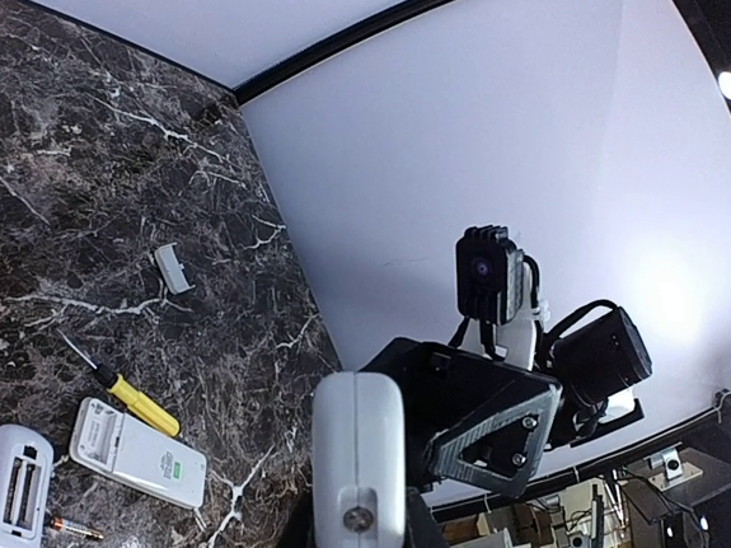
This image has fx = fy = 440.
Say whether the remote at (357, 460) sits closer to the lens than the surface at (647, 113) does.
yes
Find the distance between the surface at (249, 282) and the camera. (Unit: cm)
about 61.2cm
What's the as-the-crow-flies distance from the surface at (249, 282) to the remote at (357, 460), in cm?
about 56.7cm
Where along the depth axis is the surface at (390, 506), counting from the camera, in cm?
about 6.8cm
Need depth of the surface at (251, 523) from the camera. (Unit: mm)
about 405mm
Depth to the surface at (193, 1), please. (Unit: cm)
about 52.1cm
